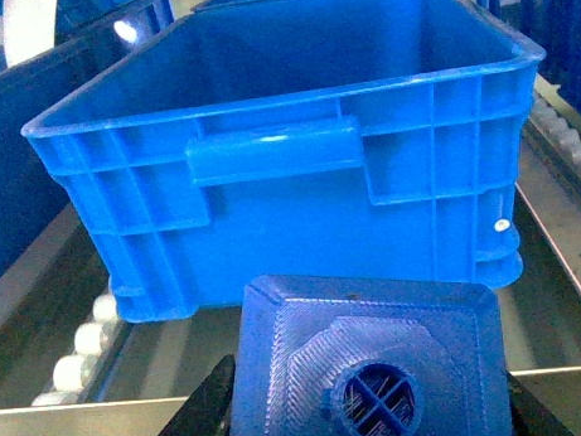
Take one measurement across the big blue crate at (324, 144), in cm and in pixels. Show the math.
Actual span ≈ 29.0 cm
Edge pixels: (49, 171), (521, 125)
Apparent span = sqrt((521 - 49)^2 + (171 - 125)^2) = 474 px
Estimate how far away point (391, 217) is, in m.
0.328
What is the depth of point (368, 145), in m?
0.298
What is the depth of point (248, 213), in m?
0.330
